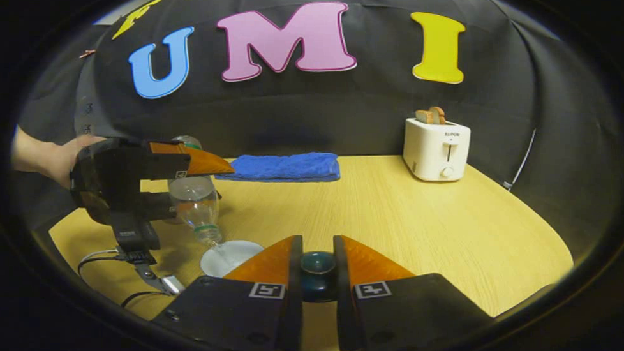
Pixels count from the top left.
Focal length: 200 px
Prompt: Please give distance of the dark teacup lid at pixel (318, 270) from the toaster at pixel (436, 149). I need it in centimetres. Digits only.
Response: 39.5

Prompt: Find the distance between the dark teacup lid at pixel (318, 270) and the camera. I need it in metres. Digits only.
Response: 0.100

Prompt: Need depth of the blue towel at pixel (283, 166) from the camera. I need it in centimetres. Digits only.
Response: 50.7

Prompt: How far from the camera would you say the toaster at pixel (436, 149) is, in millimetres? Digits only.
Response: 356

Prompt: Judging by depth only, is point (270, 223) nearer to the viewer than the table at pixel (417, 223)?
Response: No.

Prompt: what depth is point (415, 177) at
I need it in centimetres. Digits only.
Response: 43.0

